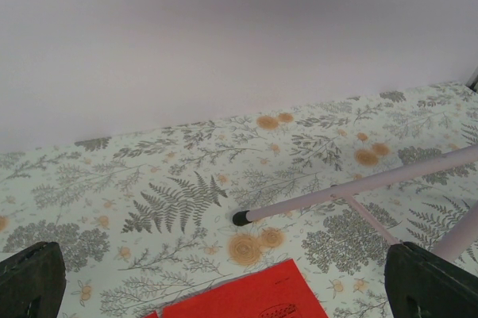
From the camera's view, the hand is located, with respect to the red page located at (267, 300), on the left.
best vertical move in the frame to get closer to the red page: down
